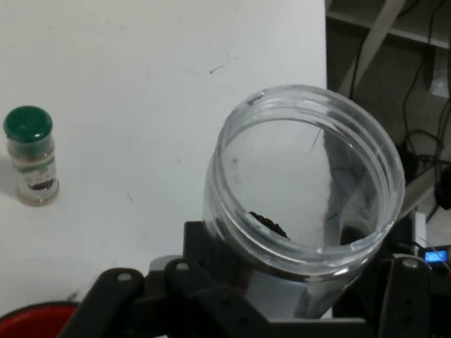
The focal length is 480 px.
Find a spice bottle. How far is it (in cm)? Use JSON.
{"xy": [32, 156], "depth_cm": 39.6}
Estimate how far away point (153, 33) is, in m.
0.61
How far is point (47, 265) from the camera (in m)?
0.43
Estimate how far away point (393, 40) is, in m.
1.51
